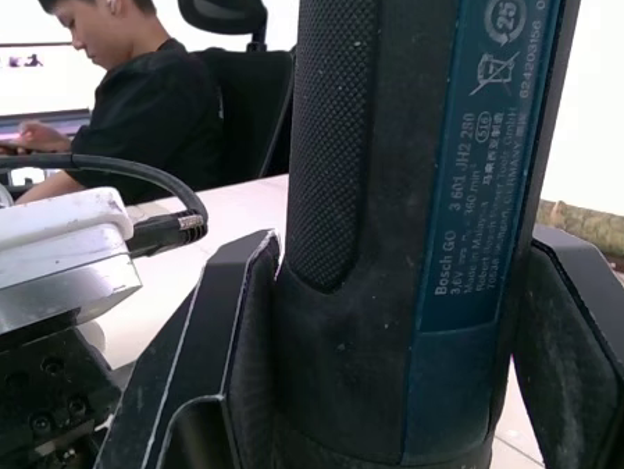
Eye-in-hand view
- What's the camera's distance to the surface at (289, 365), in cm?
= 8.1
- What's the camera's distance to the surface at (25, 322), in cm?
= 11.9
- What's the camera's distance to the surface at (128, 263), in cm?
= 13.1
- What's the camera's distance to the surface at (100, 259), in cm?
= 12.8
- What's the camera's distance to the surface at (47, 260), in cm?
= 12.4
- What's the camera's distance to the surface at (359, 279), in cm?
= 7.1
